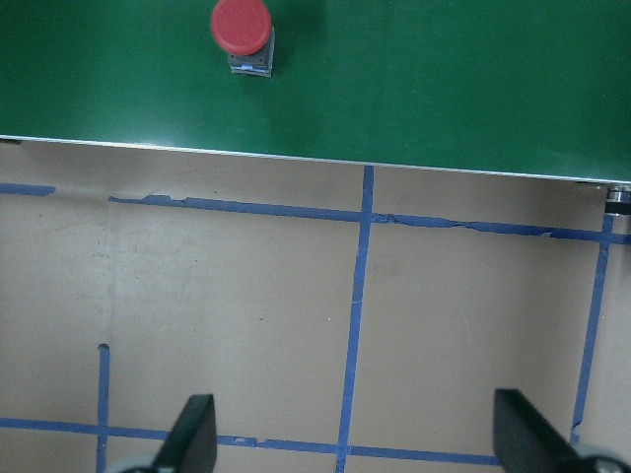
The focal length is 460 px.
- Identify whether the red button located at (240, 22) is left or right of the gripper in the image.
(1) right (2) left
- 2
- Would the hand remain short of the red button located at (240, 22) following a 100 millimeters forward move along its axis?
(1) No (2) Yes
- 2
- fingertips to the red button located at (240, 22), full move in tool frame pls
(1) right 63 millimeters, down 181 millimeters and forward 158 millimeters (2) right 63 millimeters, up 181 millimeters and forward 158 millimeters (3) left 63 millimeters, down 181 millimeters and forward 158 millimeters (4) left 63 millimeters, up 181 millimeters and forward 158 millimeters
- 4
